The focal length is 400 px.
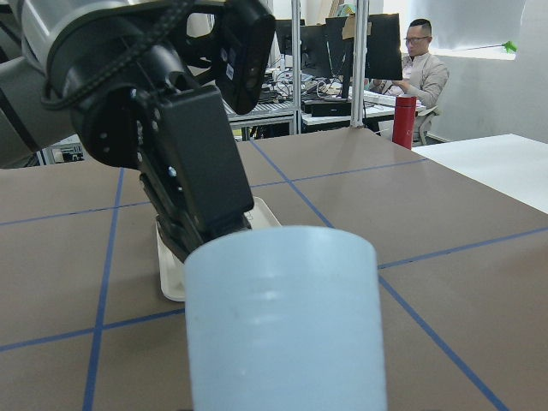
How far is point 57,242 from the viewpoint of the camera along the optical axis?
29.06 inches

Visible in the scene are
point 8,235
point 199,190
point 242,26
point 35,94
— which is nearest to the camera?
point 199,190

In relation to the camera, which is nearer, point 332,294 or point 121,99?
point 332,294

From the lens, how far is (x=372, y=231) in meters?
0.724

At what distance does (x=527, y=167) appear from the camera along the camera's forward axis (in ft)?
4.130

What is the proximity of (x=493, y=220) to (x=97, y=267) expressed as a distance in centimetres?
71.2

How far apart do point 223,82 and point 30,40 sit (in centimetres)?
12.4

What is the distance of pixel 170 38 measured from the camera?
10.38 inches

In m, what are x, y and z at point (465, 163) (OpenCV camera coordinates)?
(0.633, -0.137, 1.317)

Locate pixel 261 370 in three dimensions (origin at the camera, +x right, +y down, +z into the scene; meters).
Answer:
(-0.005, 0.056, 0.134)

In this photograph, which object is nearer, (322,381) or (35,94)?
(322,381)

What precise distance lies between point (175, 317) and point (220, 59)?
372 millimetres

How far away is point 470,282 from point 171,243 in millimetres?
472

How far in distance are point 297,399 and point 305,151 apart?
1.074 metres

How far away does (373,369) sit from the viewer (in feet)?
0.477

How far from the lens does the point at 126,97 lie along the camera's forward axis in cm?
21.7

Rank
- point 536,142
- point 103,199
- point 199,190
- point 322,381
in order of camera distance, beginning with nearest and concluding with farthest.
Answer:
1. point 322,381
2. point 199,190
3. point 103,199
4. point 536,142

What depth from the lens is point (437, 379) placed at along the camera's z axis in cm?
42.4

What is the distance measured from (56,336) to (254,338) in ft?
1.583

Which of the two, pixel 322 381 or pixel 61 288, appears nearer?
pixel 322 381

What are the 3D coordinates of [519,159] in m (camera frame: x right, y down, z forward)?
(0.821, -0.150, 1.328)

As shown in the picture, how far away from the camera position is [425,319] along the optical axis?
508mm

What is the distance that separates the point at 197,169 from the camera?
203 millimetres
